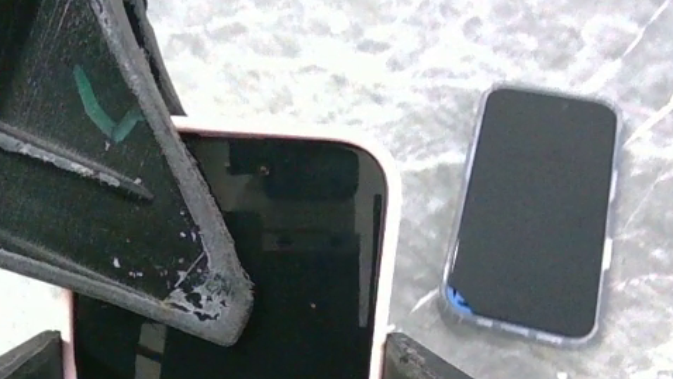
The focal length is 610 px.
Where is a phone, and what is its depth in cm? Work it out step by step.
Pixel: (530, 248)
Endpoints: (462, 200), (607, 227)
Apparent span = √((607 − 462)² + (227 − 200)²) = 147 px
Actual span ≈ 7.2 cm
Distance = focal length × actual span / apparent span = 610 × 7.2 / 147 = 29.9 cm
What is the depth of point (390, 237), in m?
0.134
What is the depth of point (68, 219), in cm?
12.7
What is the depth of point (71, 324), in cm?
14.3
